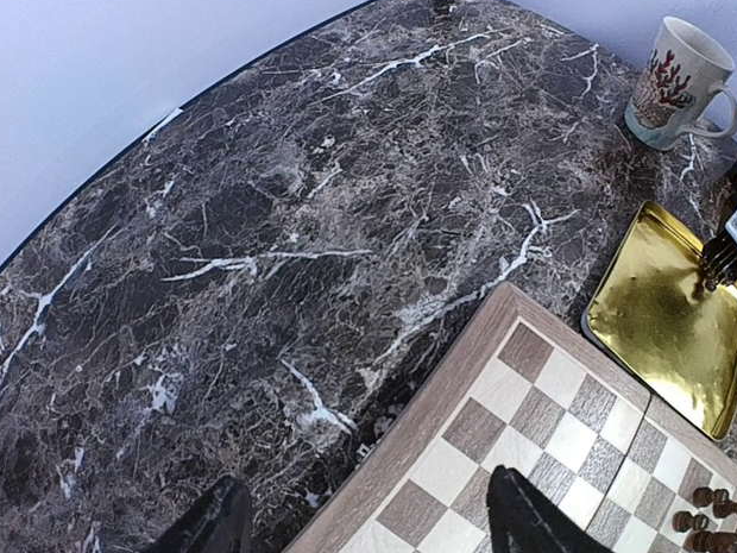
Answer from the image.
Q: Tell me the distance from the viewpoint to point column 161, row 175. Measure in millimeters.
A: 355 millimeters
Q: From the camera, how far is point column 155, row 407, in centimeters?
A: 25.8 centimeters
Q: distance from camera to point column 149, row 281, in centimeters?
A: 30.3 centimeters
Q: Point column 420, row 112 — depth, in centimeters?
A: 39.2 centimeters
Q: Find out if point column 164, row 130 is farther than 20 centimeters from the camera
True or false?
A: true
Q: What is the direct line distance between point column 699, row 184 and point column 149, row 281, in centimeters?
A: 58.4 centimeters
